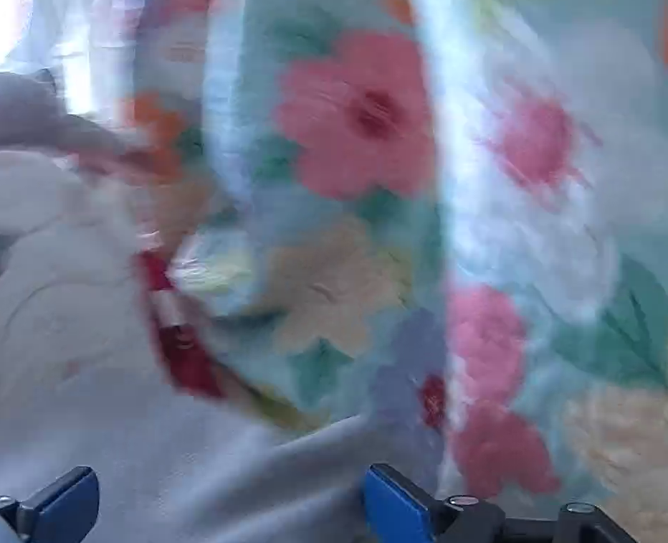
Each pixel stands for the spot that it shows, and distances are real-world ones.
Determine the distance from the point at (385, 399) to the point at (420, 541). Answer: 39.5cm
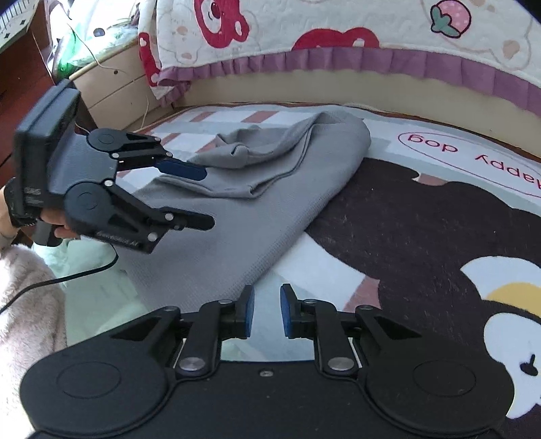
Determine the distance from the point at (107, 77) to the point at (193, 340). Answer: 107.7cm
